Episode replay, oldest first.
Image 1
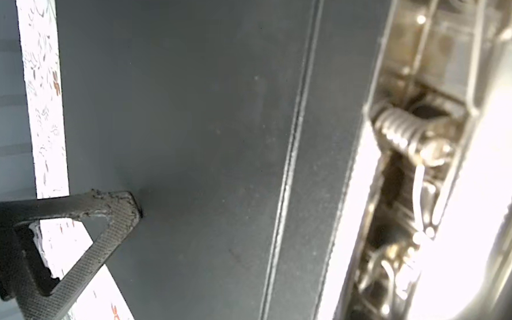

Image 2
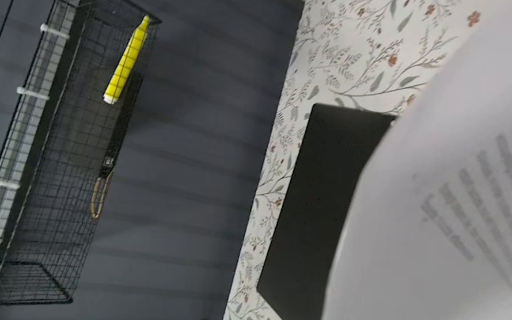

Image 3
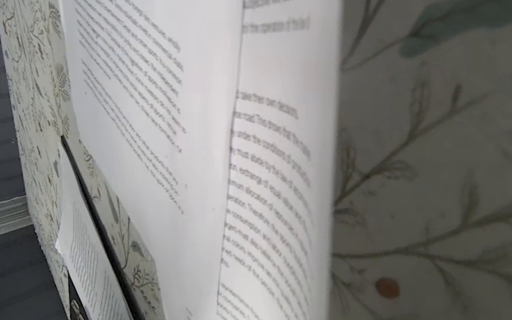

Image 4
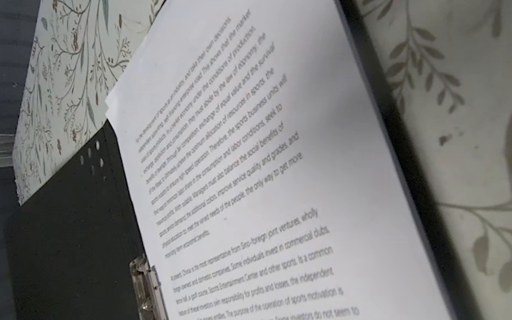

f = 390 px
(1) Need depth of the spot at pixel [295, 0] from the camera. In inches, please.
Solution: 5.3
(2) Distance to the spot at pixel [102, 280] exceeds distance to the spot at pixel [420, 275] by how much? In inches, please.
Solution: 9.1
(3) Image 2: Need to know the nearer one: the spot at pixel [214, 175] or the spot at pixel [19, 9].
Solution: spot at pixel [19, 9]
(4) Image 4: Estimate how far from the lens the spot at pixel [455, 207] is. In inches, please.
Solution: 3.7
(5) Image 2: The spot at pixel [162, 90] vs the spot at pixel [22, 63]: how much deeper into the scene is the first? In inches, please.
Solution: 4.0
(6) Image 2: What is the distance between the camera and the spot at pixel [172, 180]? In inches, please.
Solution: 28.7
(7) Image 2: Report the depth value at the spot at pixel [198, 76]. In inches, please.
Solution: 28.8
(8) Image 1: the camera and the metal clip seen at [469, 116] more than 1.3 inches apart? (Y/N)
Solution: Y.
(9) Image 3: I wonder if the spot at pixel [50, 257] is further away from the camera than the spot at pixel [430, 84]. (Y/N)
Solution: Y.
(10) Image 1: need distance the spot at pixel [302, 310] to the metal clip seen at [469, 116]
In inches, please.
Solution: 2.6
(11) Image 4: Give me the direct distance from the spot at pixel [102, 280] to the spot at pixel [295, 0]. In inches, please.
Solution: 11.1
